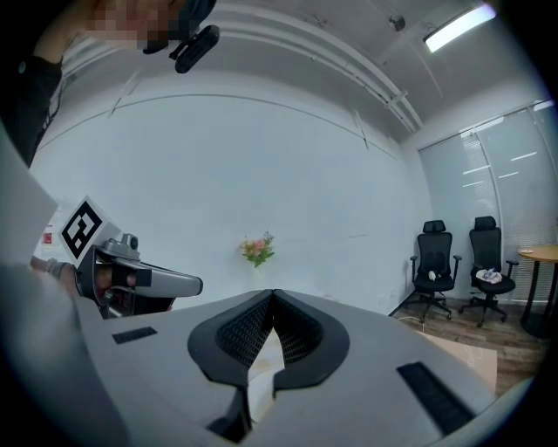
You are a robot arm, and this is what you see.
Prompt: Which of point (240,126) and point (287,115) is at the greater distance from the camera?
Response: Point (287,115)

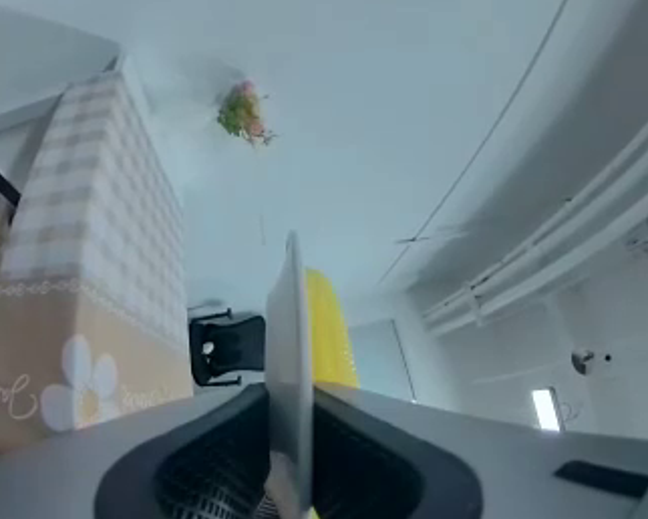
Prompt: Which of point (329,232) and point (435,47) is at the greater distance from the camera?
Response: Point (329,232)

